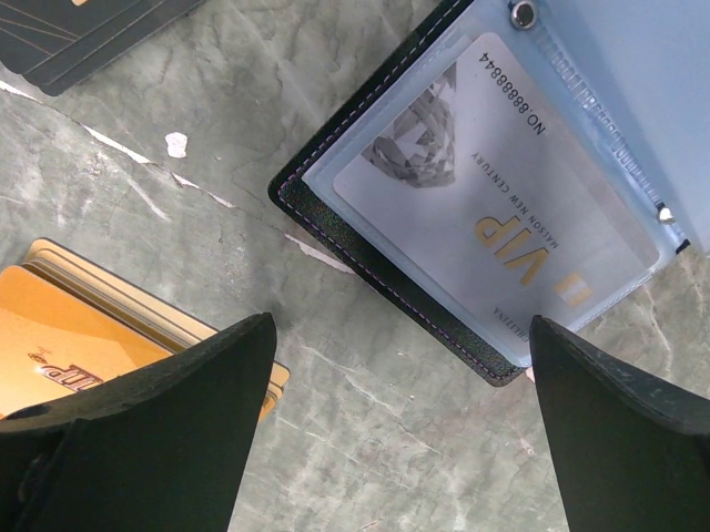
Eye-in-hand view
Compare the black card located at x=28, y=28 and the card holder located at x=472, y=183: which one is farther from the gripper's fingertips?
black card

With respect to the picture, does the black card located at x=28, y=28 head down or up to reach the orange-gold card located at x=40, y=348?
down

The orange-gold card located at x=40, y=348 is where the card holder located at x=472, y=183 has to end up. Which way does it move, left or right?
left

